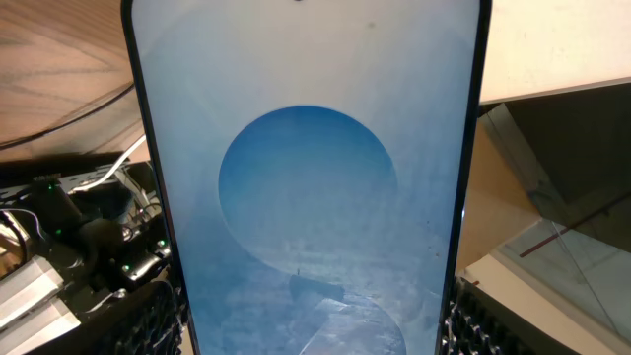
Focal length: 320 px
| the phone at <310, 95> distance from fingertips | 57 mm |
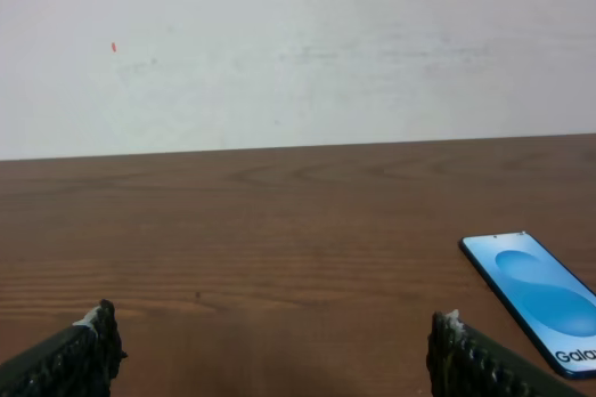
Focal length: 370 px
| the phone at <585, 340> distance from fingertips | 297 mm |
